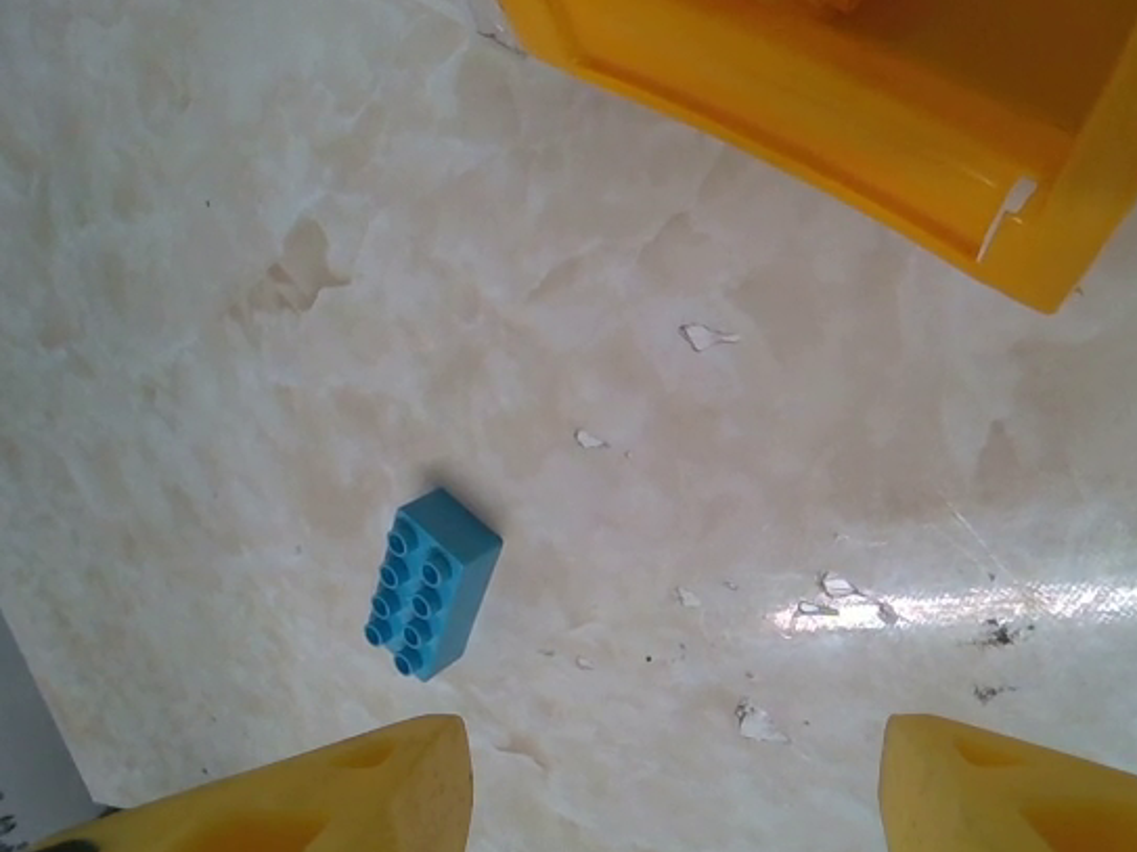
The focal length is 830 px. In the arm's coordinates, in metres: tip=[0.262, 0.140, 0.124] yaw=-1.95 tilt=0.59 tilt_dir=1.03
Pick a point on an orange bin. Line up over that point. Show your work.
Orange bin: at (838, 80)
Where the gripper would land: (957, 450)
Error right in the image ≈ -0.016 m
Error up in the image ≈ 0.074 m
Image right, in the arm's axes = (cos(yaw), sin(yaw)) = (cos(-1.95), sin(-1.95)) = (-0.370, -0.929)
Image up, in the arm's axes = (-sin(yaw), cos(yaw)) = (0.929, -0.370)
Move = error right * image right + error up * image up = -0.016 * (-0.370, -0.929) + 0.074 * (0.929, -0.370) = (0.075, -0.013) m
Target = tip + move = (0.262, 0.140) + (0.075, -0.013) = (0.337, 0.127) m
Distance to move = sqrt(0.075^2 + (-0.013)^2) = 0.076 m
Lined up before moving (within 0.02 m)? 0.076 >= 0.02, so no
